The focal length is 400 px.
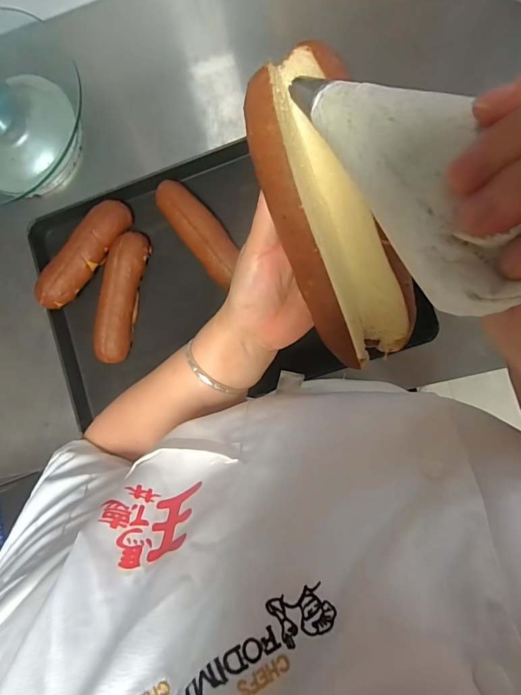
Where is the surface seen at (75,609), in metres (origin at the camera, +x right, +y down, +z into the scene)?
(-0.086, 0.123, 0.188)

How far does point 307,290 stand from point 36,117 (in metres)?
0.684

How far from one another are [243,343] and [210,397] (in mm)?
56

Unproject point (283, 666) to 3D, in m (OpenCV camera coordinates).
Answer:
(0.010, 0.135, 0.171)

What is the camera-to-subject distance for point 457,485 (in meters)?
0.224

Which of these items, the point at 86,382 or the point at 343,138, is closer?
the point at 343,138

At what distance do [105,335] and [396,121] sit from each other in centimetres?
59.2

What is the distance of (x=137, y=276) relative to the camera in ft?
2.186

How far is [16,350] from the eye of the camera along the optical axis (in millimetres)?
734

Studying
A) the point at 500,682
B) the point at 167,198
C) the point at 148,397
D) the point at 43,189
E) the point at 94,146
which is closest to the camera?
the point at 500,682

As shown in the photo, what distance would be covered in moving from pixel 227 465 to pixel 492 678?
0.520ft

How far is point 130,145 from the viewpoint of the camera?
0.938 meters

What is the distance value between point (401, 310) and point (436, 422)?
0.080 meters

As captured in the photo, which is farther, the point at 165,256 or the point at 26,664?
the point at 165,256

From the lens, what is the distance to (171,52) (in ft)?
2.674

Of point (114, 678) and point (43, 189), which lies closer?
point (114, 678)

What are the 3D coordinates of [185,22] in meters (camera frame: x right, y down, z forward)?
(-0.145, -0.624, 0.772)

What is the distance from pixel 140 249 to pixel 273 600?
594 millimetres

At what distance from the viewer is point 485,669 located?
15.9 cm

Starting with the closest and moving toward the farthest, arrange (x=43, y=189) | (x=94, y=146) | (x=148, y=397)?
1. (x=148, y=397)
2. (x=43, y=189)
3. (x=94, y=146)

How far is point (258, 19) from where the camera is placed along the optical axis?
2.511 ft

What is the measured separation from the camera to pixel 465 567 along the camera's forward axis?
189 millimetres

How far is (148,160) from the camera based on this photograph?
0.966 metres
